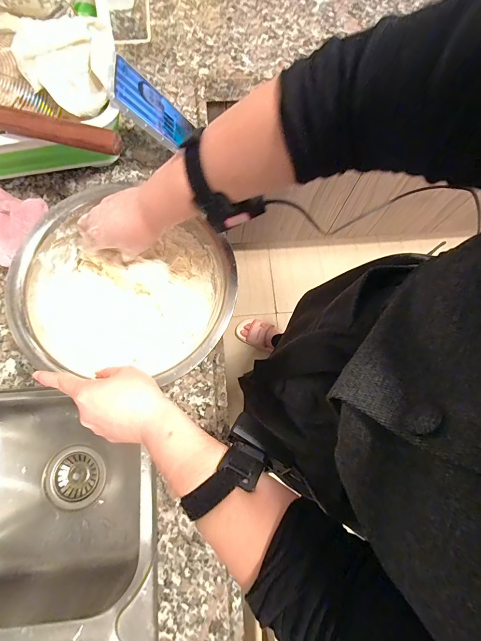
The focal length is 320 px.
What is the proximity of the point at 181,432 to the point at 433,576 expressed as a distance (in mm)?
202

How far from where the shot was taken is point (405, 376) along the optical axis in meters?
0.20

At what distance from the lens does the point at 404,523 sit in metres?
0.18

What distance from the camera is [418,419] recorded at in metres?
0.17

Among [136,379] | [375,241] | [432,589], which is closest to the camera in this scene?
[432,589]

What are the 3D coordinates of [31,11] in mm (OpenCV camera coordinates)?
(-310, -457, 473)

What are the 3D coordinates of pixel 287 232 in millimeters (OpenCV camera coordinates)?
(208, -389, 1411)

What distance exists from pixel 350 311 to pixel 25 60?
514mm

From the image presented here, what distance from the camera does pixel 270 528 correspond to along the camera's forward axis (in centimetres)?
24.5

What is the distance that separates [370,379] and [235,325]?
3.630 feet

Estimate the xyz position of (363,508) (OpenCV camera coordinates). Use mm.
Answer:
(81, 124, 212)

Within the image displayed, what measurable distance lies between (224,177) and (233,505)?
275 mm

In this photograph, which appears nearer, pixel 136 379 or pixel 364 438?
pixel 364 438

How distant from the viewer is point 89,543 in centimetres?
54.8

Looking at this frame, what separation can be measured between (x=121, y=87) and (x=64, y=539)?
28.25 inches

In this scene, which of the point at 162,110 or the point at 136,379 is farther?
the point at 162,110

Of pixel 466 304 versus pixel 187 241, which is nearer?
pixel 466 304

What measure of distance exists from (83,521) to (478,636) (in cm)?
63.3

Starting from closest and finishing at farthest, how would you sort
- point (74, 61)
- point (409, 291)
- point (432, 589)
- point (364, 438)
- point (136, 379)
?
point (432, 589), point (364, 438), point (409, 291), point (136, 379), point (74, 61)

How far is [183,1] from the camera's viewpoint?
0.67 m

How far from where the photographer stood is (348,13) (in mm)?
666

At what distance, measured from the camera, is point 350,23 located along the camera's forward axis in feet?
2.17

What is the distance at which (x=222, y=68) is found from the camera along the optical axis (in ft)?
2.02
